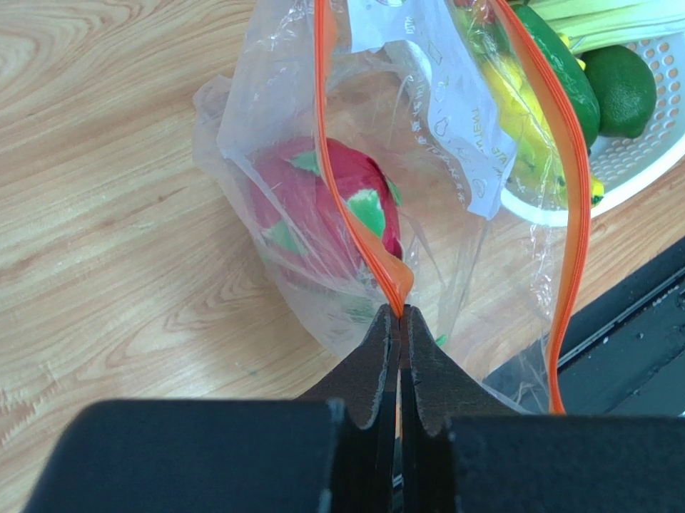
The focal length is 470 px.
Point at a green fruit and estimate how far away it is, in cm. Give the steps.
Position in the image: (620, 75)
Edge pixels: (612, 46), (634, 137)
Apparent span = sqrt((634 - 612)**2 + (137 - 46)**2) = 94 px
Real span ~ 7.9 cm
Depth = focal length * real span / apparent span = 470 * 7.9 / 94 = 39.5 cm
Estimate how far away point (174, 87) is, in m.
0.331
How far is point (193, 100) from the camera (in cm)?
33.3
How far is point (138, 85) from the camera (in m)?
0.324
